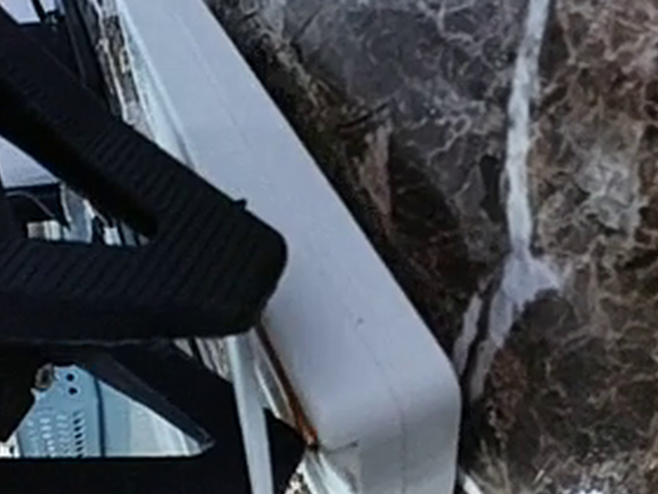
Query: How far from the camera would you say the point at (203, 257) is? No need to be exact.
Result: The z-distance from the camera to the point at (203, 257) is 9 centimeters.
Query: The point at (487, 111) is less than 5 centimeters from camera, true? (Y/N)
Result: N.
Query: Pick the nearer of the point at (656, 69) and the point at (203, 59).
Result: Looking at the point at (656, 69) and the point at (203, 59), the camera sits closer to the point at (656, 69).
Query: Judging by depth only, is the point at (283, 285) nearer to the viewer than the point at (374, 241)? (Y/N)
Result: Y.
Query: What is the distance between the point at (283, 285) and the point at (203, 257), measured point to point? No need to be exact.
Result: The point at (283, 285) and the point at (203, 257) are 2 centimeters apart.
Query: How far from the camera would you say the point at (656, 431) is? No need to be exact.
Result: The camera's distance to the point at (656, 431) comes out to 8 centimeters.
